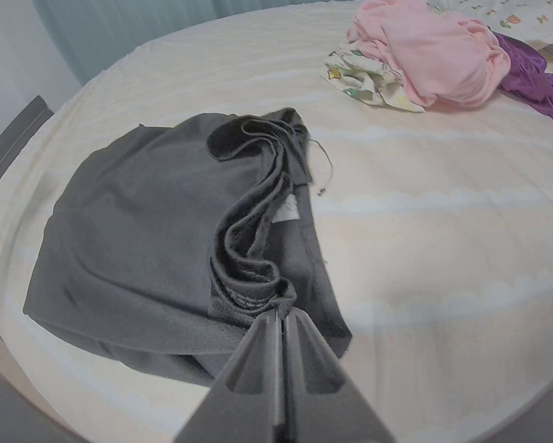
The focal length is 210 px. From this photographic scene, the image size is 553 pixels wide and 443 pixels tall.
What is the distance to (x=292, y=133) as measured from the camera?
0.16 m

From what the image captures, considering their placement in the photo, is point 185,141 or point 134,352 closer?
point 134,352

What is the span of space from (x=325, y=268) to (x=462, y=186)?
0.437ft

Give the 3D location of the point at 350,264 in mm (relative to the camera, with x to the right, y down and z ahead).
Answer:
(47, 27, 129)

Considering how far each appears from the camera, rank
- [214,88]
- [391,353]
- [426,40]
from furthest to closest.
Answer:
[214,88]
[426,40]
[391,353]

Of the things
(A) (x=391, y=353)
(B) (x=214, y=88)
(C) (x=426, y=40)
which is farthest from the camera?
(B) (x=214, y=88)

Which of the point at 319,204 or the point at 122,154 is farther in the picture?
the point at 122,154

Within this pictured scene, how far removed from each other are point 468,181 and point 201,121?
252mm

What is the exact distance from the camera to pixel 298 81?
25.2 cm

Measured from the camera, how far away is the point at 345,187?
156mm

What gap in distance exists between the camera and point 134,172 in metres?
0.17

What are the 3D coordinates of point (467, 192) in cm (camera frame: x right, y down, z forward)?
(15.4, -2.0, 13.3)

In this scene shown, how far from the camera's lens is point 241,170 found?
0.15m

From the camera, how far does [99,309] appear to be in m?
0.12

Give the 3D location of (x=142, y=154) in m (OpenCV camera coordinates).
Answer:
(-0.132, -0.063, 0.179)

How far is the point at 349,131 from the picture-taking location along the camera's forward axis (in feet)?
0.61

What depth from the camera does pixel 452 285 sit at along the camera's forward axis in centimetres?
10.7

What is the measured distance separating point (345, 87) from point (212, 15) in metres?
1.51

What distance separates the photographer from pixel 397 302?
11.2cm

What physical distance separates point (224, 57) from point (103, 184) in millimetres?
371

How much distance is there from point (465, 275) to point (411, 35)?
9.13 inches

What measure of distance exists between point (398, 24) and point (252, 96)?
0.20m
